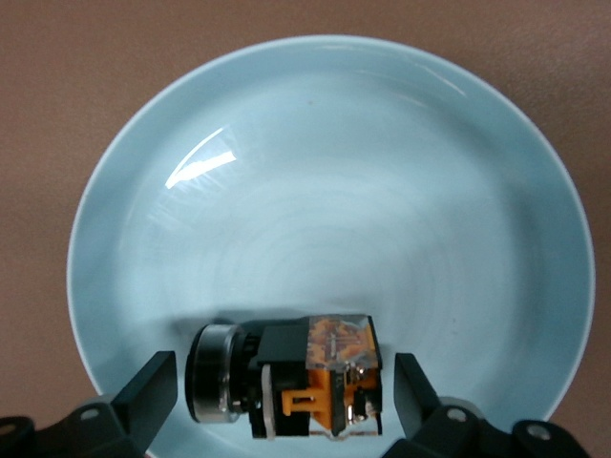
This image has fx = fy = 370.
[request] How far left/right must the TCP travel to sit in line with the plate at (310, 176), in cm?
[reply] right by 1.1
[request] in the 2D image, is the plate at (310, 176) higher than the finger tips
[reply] yes
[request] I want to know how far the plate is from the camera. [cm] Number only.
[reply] 13.4
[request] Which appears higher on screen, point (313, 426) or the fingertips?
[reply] the fingertips
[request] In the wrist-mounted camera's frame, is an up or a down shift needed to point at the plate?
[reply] up
